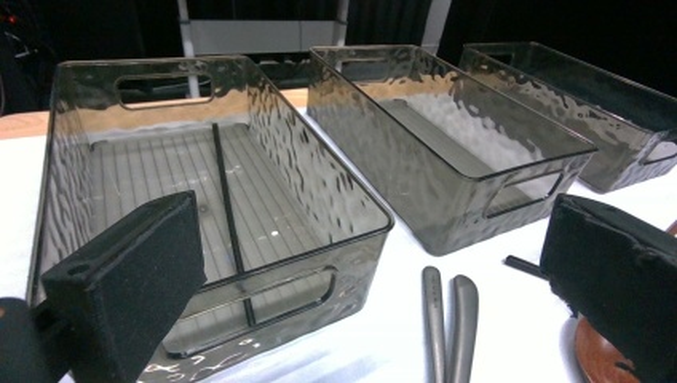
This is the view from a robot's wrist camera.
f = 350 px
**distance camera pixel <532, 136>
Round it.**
About 33cm.

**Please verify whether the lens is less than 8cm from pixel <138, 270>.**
Yes

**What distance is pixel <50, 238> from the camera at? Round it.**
Looks like 15cm.

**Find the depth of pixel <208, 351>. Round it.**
I'd say 17cm.

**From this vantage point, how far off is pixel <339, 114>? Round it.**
Close to 36cm.

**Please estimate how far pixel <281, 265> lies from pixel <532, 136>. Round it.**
That's roughly 29cm.

